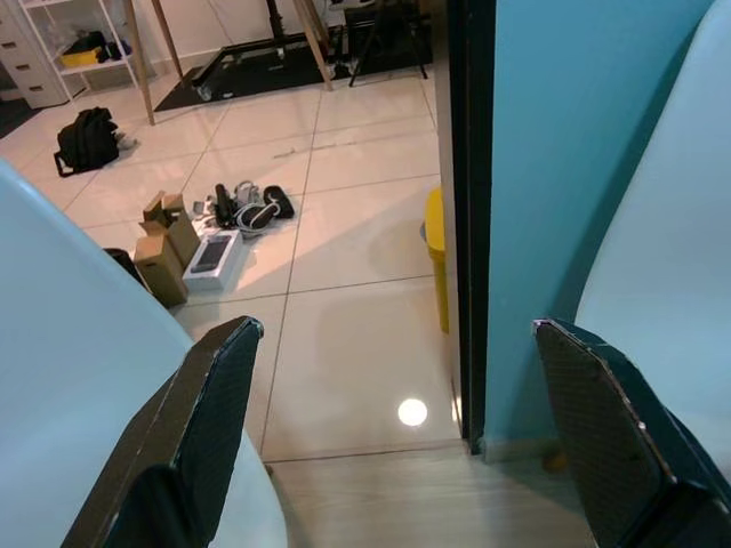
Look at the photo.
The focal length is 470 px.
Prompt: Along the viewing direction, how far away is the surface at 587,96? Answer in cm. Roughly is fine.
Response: 43 cm.

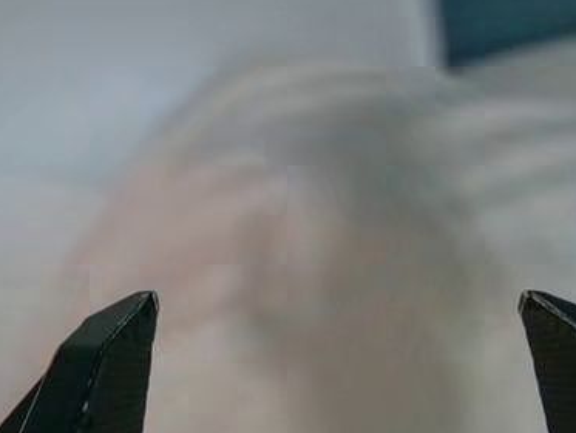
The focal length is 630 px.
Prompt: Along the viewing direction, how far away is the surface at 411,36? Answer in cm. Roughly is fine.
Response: 49 cm.

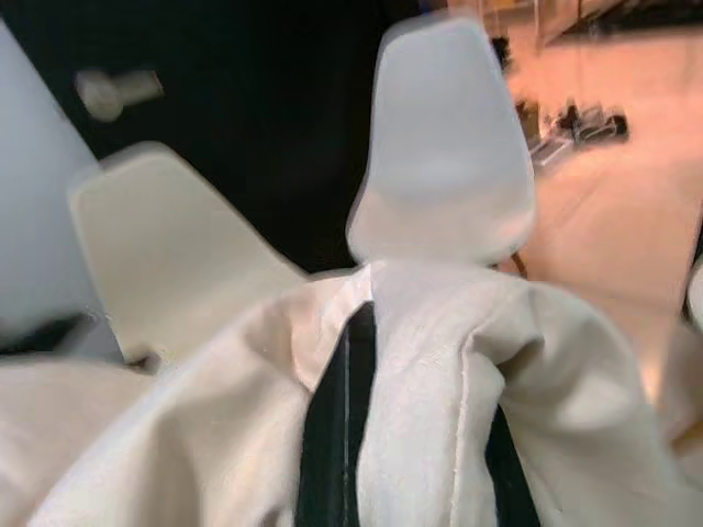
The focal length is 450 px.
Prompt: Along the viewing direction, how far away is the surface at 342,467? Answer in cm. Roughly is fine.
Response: 6 cm.

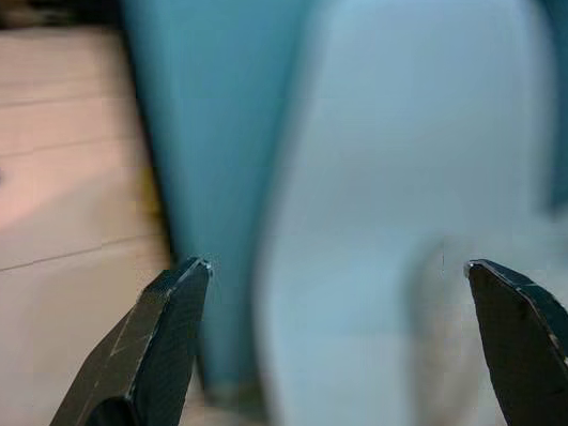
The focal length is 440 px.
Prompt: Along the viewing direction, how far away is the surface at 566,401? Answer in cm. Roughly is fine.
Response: 7 cm.

